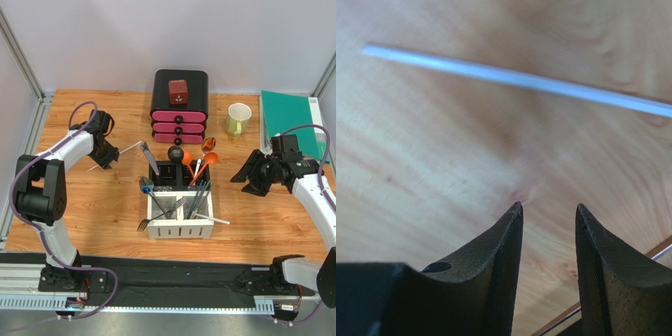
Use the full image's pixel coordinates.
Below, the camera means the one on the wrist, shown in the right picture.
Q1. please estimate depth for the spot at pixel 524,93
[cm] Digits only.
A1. 14.9

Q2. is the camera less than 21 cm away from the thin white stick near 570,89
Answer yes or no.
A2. Yes

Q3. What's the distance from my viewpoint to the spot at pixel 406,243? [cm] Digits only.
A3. 19.5

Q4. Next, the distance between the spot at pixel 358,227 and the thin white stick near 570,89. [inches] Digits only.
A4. 5.6

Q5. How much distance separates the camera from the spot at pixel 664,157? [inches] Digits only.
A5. 7.0

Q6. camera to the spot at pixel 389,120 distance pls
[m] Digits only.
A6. 0.152

